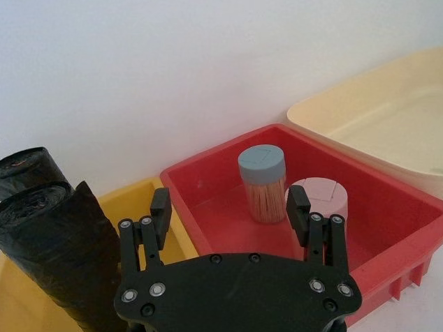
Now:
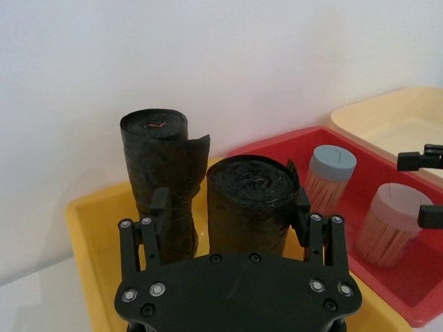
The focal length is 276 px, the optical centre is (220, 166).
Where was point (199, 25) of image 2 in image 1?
[77, 63]
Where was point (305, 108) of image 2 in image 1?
[254, 109]
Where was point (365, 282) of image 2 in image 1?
hidden
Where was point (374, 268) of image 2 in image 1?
hidden
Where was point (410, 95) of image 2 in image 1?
[409, 64]
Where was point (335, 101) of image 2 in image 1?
[296, 93]
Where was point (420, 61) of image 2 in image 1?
[413, 21]
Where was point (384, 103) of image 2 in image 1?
[371, 81]
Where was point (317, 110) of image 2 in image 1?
[273, 108]
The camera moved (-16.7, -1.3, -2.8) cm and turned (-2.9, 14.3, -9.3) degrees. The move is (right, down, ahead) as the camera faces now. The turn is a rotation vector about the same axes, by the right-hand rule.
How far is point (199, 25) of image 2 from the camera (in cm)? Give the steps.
Match in image 1: (77, 63)
Lens distortion: small
Without the rotation = (77, 63) rotated by (2.9, -14.3, 9.3) degrees = (-5, -7)
Disparity in x = -5 - 199 = -204 px
Pixels from centre = -5 - 220 = -225 px
Depth = (focal length * move right - pixels from centre * move ahead) / disparity = (276 * (-16.7) - (-225) * (-2.8)) / (-204) = (-4609.2 - 630) / (-204) = -5239.2 / (-204) = 25.7 cm
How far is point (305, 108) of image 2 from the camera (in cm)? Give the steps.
Match in image 1: (254, 109)
Lens distortion: small
Without the rotation = (254, 109) rotated by (2.9, -14.3, 9.3) degrees = (195, 95)
Disparity in x = 195 - 305 = -110 px
Pixels from centre = 195 - 220 = -25 px
Depth = (focal length * move right - pixels from centre * move ahead) / disparity = (276 * (-16.7) - (-25) * (-2.8)) / (-110) = (-4609.2 - 70) / (-110) = -4679.2 / (-110) = 42.5 cm
